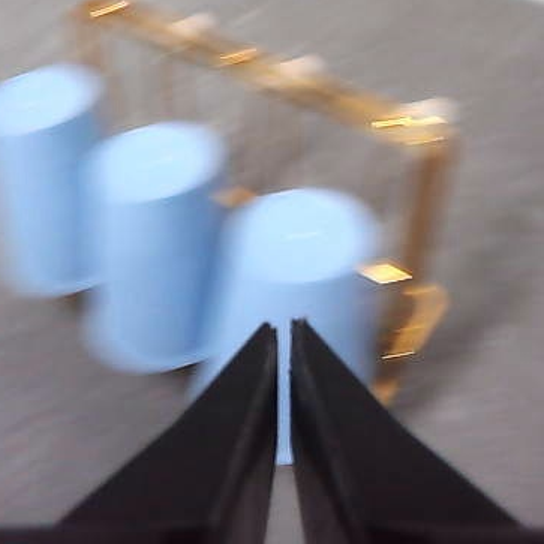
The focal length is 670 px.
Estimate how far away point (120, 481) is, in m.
0.07
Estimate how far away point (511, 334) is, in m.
0.41
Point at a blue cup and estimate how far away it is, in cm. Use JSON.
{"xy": [156, 176], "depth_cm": 30.7}
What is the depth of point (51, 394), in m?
0.39
